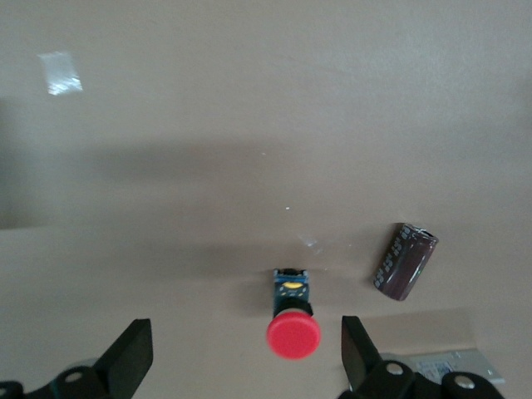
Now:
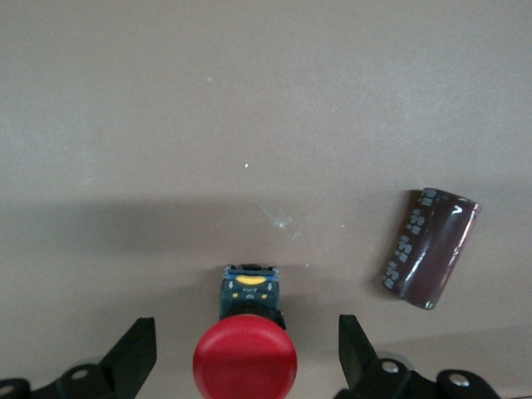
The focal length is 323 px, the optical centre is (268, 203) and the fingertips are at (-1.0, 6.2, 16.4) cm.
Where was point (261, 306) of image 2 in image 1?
[299, 301]
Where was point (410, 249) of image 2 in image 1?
[391, 264]
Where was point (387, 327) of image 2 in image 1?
[375, 307]
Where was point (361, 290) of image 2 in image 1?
[360, 285]
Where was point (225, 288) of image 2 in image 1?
[277, 289]
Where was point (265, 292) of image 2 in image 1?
[301, 292]
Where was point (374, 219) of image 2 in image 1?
[371, 241]
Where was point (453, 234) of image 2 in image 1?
[417, 258]
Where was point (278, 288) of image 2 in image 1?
[308, 288]
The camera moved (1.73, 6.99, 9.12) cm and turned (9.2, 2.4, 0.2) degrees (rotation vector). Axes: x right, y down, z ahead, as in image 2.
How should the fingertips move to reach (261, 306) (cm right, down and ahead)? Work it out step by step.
Match in image 1: (299, 301)
Lens distortion: small
Corrected for the turn = (299, 301) rotated by (-9.2, -2.4, -0.2) degrees = (287, 361)
Shift in y = 361 - 306 = 55 px
Pixels from centre = 361 - 203 = 158 px
Depth = (focal length * move down - pixels from centre * move ahead) / shift = (323 * 6.99 - 158 * 9.12) / 55 = (2257.77 - 1440.96) / 55 = 816.81 / 55 = 14.9 cm
Right of the camera = (x - centre x) * depth / focal length = (261 - 268) * 14.9 / 323 = -0.3 cm
Down from the camera = (y - centre y) * depth / focal length = (306 - 203) * 14.9 / 323 = 4.8 cm
From the fingertips = (right, down, depth) - fingertips = (-0.3, 4.8, 14.9) - (-1.0, 6.2, 16.4) = (0.7, -1.4, -1.5) cm
If I closed now, would that point be between the fingertips? maybe
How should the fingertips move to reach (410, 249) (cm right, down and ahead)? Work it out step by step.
Match in image 1: (391, 264)
Lens distortion: small
Corrected for the turn = (391, 264) rotated by (-9.2, -2.4, -0.2) degrees = (381, 318)
Shift in y = 318 - 249 = 69 px
Pixels from centre = 318 - 203 = 115 px
Depth = (focal length * move down - pixels from centre * move ahead) / shift = (323 * 6.99 - 115 * 9.12) / 69 = (2257.77 - 1048.8) / 69 = 1208.97 / 69 = 17.5 cm
Right of the camera = (x - centre x) * depth / focal length = (410 - 268) * 17.5 / 323 = 7.7 cm
Down from the camera = (y - centre y) * depth / focal length = (249 - 203) * 17.5 / 323 = 2.5 cm
From the fingertips = (right, down, depth) - fingertips = (7.7, 2.5, 17.5) - (-1.0, 6.2, 16.4) = (8.7, -3.7, 1.1) cm
If I closed now, would that point be between the fingertips? no
